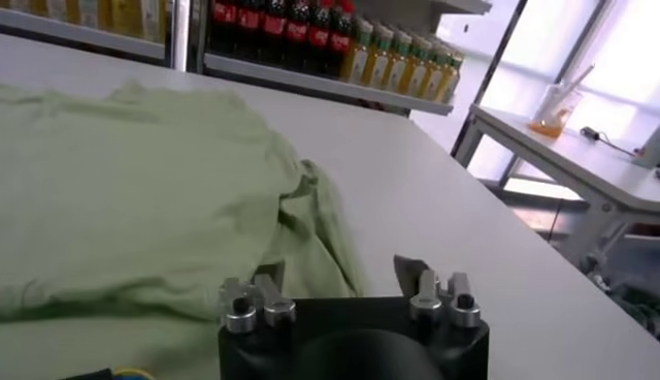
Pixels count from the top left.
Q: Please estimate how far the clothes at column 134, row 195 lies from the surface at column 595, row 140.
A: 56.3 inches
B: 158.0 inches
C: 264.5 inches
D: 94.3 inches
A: A
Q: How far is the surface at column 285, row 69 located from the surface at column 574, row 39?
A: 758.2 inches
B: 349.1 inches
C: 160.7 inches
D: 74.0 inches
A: D
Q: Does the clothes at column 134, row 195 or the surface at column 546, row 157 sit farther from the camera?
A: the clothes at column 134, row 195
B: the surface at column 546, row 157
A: B
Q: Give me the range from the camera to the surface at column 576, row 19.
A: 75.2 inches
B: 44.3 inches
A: A
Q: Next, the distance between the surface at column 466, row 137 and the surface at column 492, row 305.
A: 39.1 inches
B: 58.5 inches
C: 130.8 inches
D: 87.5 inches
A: A
